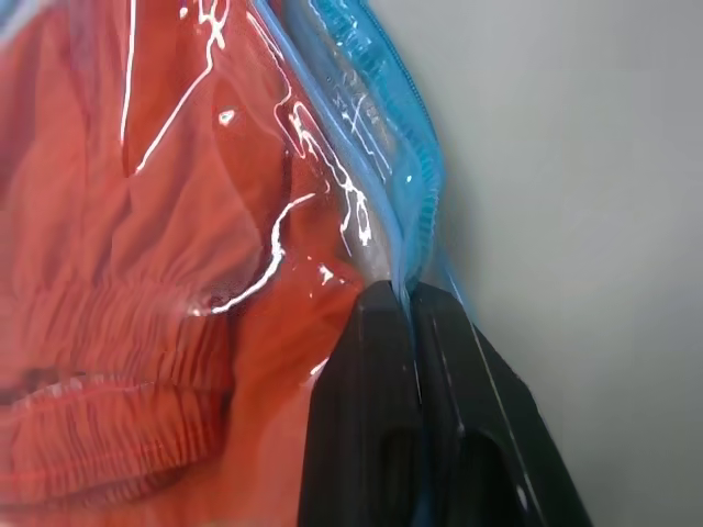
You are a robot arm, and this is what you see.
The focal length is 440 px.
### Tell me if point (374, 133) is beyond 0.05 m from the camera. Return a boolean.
True

